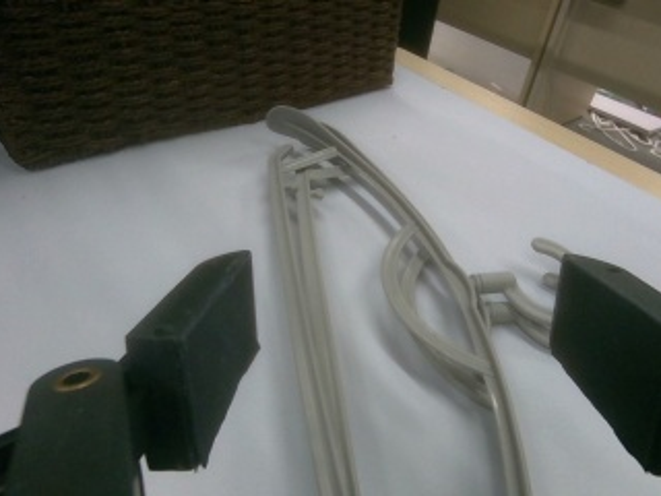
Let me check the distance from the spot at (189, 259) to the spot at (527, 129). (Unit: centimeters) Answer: ~41.0 cm.
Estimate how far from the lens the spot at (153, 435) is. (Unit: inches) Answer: ~2.9 in.
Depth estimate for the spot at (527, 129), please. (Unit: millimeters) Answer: ~507 mm.
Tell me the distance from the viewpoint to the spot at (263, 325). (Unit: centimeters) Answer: ~26.0 cm.
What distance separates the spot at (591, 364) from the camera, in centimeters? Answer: ~8.7 cm.
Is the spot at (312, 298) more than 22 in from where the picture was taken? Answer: No.
